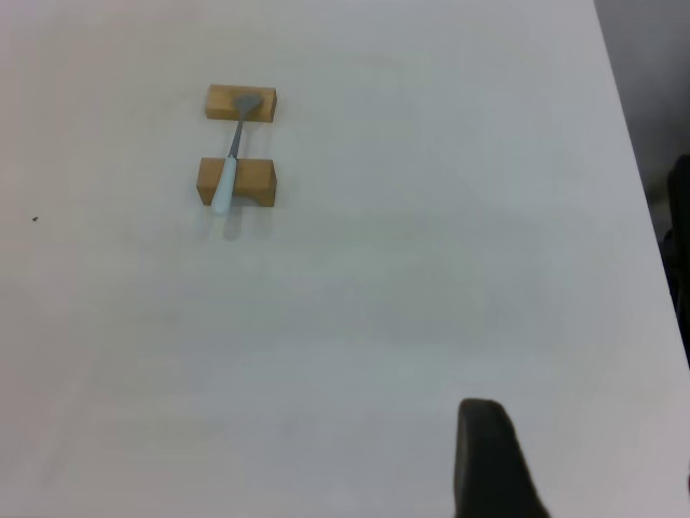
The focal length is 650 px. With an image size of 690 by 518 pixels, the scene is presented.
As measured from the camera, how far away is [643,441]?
0.461 meters

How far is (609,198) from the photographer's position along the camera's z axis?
55.8cm

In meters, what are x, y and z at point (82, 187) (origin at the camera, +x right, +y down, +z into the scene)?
(-0.219, -0.066, 0.564)

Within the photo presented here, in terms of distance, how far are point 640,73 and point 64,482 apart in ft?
3.206

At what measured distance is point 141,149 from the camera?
583mm

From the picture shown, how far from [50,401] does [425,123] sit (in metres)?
0.384

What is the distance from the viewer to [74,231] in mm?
544

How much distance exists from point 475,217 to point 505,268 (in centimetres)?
5.1

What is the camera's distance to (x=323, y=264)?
528 mm

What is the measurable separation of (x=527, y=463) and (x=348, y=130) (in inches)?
12.50

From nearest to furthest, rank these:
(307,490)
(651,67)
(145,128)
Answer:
(307,490) → (145,128) → (651,67)

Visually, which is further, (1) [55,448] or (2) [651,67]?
(2) [651,67]

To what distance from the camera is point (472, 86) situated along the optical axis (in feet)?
2.024

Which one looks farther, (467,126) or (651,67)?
(651,67)

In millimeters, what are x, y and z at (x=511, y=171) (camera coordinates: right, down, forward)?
(150, -81, 571)

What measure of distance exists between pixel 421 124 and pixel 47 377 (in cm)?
37.3

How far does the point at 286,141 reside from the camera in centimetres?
58.7

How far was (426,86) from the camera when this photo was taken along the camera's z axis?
61.7 cm

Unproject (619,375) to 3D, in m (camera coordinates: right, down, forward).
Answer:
(0.205, 0.081, 0.484)

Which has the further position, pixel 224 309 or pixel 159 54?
pixel 159 54

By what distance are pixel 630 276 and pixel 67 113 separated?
1.659ft

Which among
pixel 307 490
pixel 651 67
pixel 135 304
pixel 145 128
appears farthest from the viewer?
pixel 651 67

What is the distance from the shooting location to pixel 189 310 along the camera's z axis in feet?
1.673
